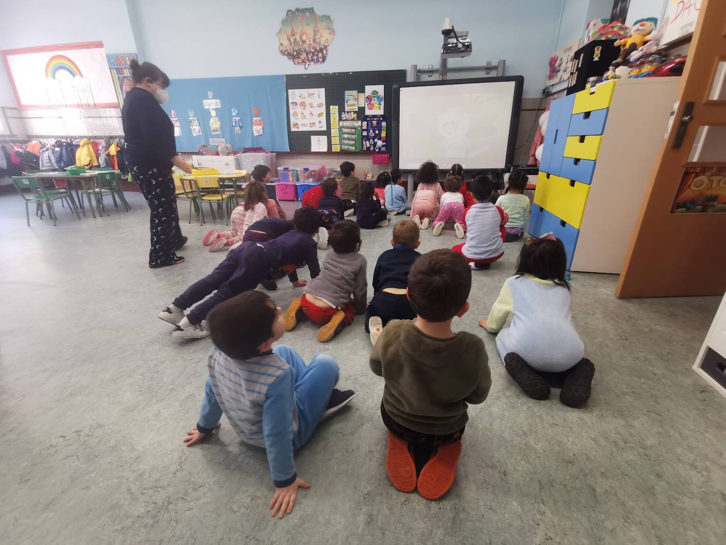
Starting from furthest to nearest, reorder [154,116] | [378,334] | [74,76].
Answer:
[74,76] > [154,116] > [378,334]

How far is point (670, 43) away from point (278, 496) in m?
3.79

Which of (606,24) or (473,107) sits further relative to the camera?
(473,107)

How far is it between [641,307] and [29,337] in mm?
4011

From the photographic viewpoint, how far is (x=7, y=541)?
1.02 m

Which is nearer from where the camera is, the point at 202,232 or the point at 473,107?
the point at 202,232

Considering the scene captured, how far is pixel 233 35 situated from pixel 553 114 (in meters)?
5.63

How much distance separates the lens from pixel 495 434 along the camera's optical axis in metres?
1.34

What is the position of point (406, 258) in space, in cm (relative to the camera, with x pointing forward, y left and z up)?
(195, -26, 8)

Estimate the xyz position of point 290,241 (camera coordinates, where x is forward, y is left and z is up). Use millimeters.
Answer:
(2303, 502, 215)

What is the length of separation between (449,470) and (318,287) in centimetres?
126

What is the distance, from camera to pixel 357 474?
1.19 metres

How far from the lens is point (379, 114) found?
19.0 ft

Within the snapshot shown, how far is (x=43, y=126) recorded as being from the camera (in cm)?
767

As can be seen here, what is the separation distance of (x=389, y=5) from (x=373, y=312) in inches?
221

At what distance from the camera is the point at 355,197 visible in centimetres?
500

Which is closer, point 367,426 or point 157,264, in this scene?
point 367,426

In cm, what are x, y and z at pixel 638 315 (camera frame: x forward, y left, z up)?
(217, -179, -28)

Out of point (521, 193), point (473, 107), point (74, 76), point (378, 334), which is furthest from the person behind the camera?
point (74, 76)

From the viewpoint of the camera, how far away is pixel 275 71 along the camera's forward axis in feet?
19.8

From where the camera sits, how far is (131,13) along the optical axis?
623 centimetres

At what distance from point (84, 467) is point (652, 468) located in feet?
6.84

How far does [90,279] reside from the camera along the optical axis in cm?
298
